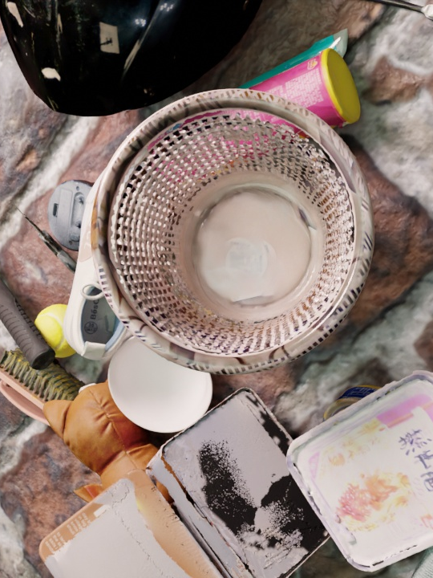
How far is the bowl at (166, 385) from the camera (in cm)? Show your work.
Edge pixels: (108, 365), (205, 412)
Actual size ≈ 12.1 cm
Size in the image = √((205 - 108)² + (412 - 365)²) = 108 px
Focal length ≈ 740 px
Depth = focal length · actual size / size in the image = 740 · 12.1 / 108 = 82.9 cm
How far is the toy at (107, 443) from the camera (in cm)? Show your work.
Edge pixels: (78, 393), (143, 473)
Actual size ≈ 11.9 cm
Size in the image = √((143 - 78)² + (473 - 393)²) = 103 px
Depth = focal length · actual size / size in the image = 740 · 11.9 / 103 = 85.5 cm
